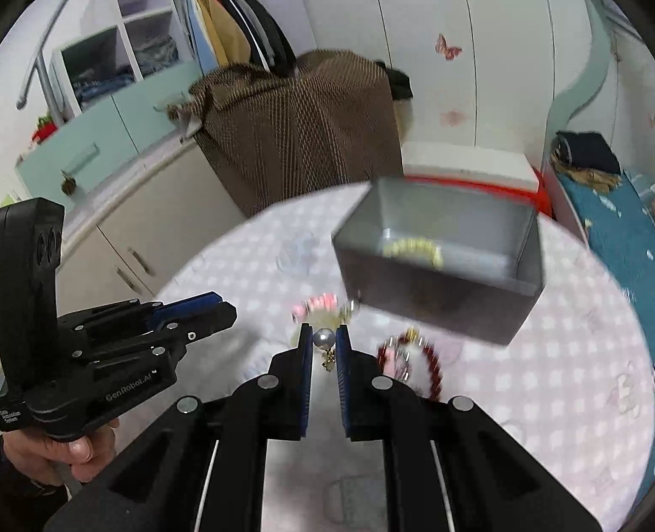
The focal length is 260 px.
Question: Find the difference in distance from the camera, point (305, 59) versus point (130, 322).
Answer: Around 77 centimeters.

Question: Distance, point (236, 159) to point (184, 313)?
Answer: Around 74 centimeters.

Question: What is the true 3D distance from point (435, 126) to point (540, 236)?
Answer: Around 121 centimeters.

Question: What depth would a depth sensor at the camera report for point (345, 57)?
Answer: Around 65 centimeters.

Question: So how much further back is point (236, 159) than point (184, 313), then?
Answer: Around 61 centimeters.

Question: Looking at this photo, is point (435, 126) or point (540, 236) farther from where the picture was taken?
Answer: Point (435, 126).

